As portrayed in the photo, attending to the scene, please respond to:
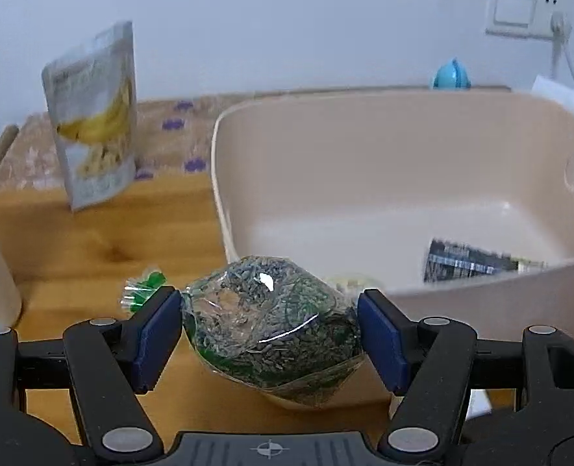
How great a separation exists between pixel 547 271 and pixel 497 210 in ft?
0.783

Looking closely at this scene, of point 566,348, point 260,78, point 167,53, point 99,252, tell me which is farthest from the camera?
point 260,78

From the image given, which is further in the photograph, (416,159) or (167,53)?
(167,53)

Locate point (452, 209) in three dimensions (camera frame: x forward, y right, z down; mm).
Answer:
(431, 154, -19)

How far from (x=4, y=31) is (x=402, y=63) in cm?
56.0

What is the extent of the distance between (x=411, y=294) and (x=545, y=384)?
126 millimetres

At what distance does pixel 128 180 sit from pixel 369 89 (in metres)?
0.376

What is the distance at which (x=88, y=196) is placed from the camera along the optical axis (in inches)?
17.00

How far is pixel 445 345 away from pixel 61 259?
0.363 m

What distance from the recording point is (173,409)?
11.05 inches

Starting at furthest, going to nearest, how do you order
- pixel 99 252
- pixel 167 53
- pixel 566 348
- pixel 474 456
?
1. pixel 167 53
2. pixel 99 252
3. pixel 566 348
4. pixel 474 456

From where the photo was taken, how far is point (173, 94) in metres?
0.628

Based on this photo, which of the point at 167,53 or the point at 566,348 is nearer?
the point at 566,348

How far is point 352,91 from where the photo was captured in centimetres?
66.5

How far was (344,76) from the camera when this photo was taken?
65.5 centimetres

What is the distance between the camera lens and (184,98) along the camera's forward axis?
629mm

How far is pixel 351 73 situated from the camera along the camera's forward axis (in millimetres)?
654

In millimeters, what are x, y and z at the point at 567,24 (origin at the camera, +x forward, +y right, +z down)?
(642, 464, -327)

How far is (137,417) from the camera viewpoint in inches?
2.74

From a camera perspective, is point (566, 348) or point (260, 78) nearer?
point (566, 348)

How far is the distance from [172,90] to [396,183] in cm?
36.0

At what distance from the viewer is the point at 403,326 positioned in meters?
0.112

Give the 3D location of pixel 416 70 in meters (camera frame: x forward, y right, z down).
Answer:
(0.667, 0.193, -0.236)
